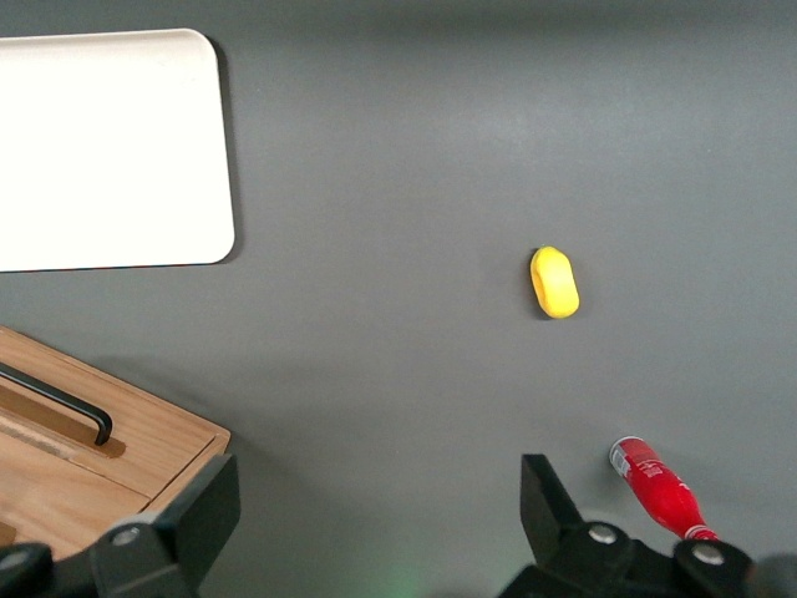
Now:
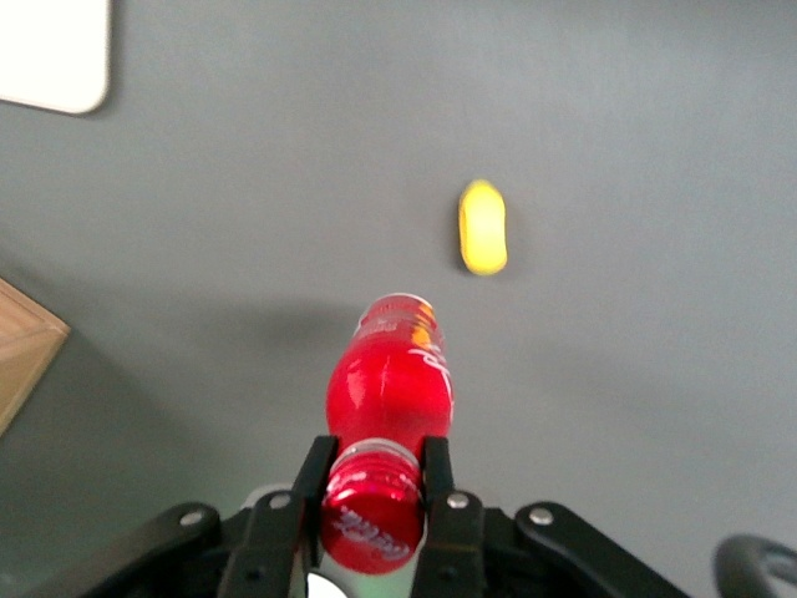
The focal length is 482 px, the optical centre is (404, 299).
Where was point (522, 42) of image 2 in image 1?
[550, 129]
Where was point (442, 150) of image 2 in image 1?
[505, 225]
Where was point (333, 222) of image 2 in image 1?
[428, 302]
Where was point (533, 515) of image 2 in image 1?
on the gripper
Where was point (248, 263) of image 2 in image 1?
[365, 349]
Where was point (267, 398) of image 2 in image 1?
[399, 458]
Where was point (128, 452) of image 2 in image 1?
[291, 528]
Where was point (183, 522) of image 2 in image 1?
on the gripper
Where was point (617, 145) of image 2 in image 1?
[647, 188]
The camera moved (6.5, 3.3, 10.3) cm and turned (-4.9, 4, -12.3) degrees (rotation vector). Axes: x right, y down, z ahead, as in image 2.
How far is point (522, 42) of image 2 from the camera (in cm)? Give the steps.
Same point in image 1: (550, 129)
Lens distortion: small
With the camera's turn undone = (550, 129) rotated by (4.9, -4, 12.3) degrees = (555, 118)
Parallax in y = 118 − 42 = 76 px
Pixels from centre = 118 − 299 = -181 px
Depth = (focal length × move down − pixels from centre × move ahead) / parallax = (482 × 3.3 − (-181) × 10.3) / 76 = (1590.6 − (-1864.3)) / 76 = 3454.9 / 76 = 45.5 cm
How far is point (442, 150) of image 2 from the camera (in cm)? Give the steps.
Same point in image 1: (505, 225)
Lens distortion: small
With the camera's turn undone = (505, 225) rotated by (4.9, -4, 12.3) degrees = (490, 204)
Parallax in y = 204 − 150 = 54 px
Pixels from centre = 204 − 299 = -95 px
Depth = (focal length × move down − pixels from centre × move ahead) / parallax = (482 × 3.3 − (-95) × 10.3) / 54 = (1590.6 − (-978.5)) / 54 = 2569.1 / 54 = 47.6 cm
